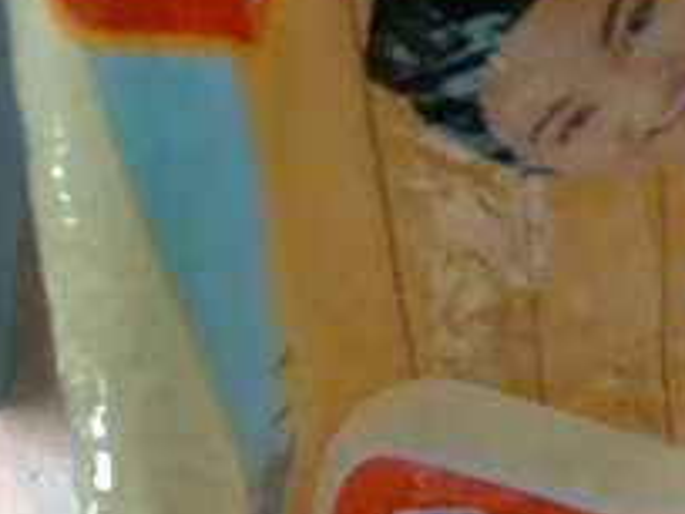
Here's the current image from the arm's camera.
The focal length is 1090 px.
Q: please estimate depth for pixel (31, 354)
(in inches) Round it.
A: It's 19 in away.
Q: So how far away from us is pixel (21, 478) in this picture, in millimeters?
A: Approximately 513 mm.
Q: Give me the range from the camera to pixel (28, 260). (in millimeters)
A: Pixel (28, 260) sits about 485 mm away.
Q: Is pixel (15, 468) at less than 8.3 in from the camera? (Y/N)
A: N
